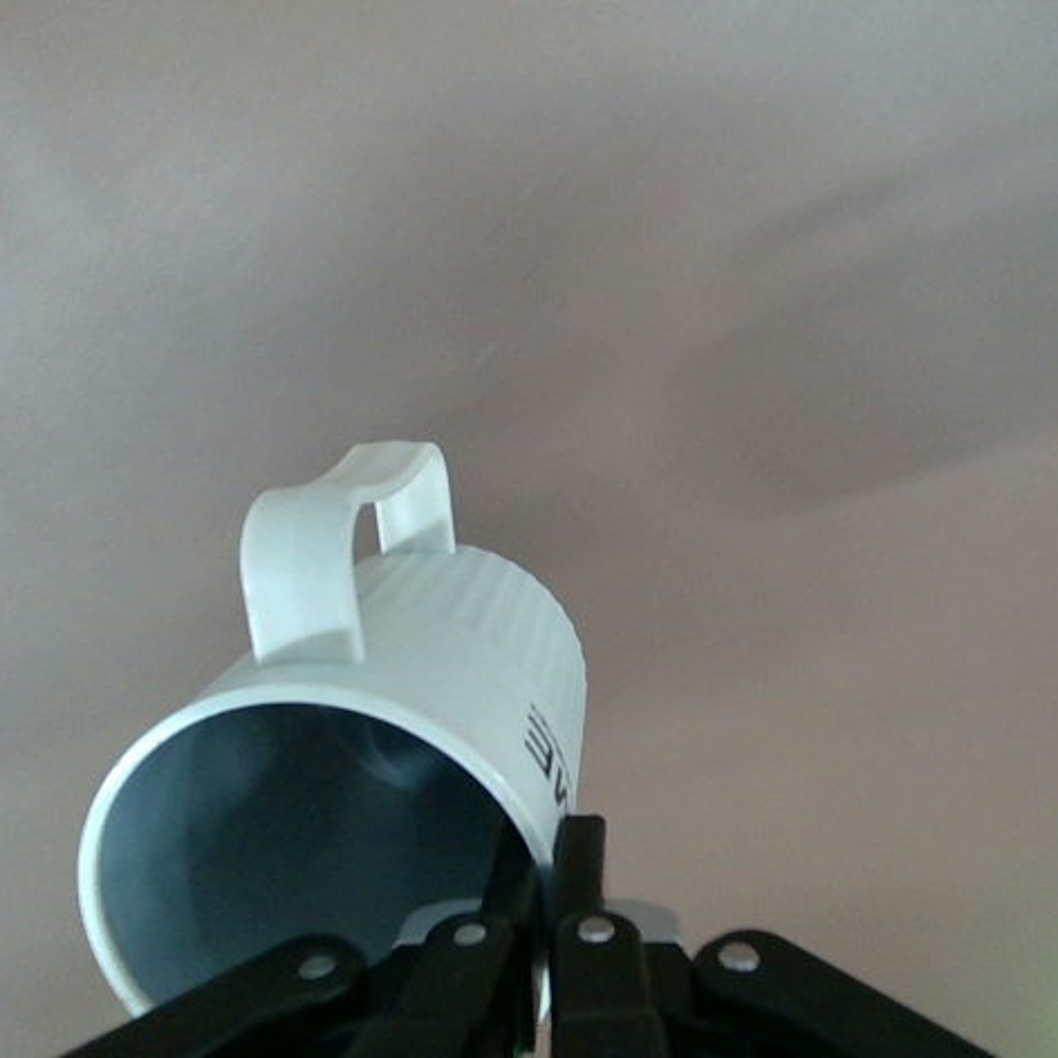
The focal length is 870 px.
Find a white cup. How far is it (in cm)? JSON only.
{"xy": [335, 790], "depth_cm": 20.2}
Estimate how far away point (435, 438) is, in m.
0.344
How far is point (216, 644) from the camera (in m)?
0.403
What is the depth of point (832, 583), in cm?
36.1
